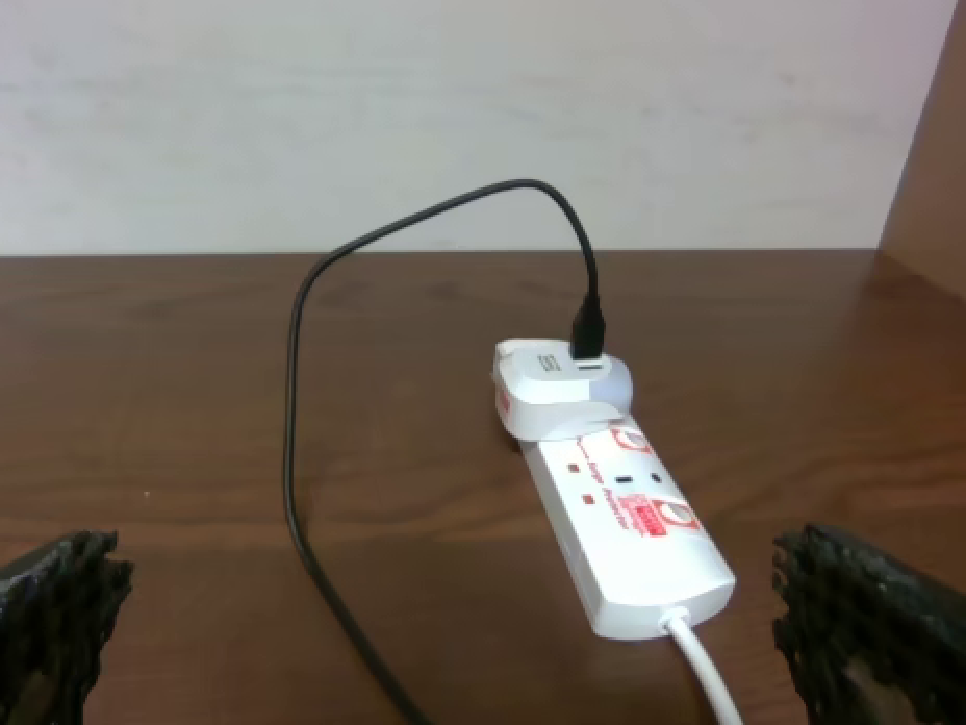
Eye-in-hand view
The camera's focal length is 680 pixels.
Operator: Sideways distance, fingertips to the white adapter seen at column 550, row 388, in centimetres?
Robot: Right: 5.7 centimetres.
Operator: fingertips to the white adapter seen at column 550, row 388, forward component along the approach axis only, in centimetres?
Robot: 23.2 centimetres.
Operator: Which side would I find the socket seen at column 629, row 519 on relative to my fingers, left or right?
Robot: Right.
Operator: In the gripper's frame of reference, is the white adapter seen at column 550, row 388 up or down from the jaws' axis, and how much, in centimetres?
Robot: Down: 9.1 centimetres.
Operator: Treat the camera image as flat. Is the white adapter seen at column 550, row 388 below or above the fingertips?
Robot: Above.
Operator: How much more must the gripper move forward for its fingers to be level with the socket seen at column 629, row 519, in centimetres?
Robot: 17.0 centimetres.
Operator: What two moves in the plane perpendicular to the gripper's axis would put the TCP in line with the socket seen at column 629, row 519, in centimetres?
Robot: Right: 8.5 centimetres, down: 12.3 centimetres.
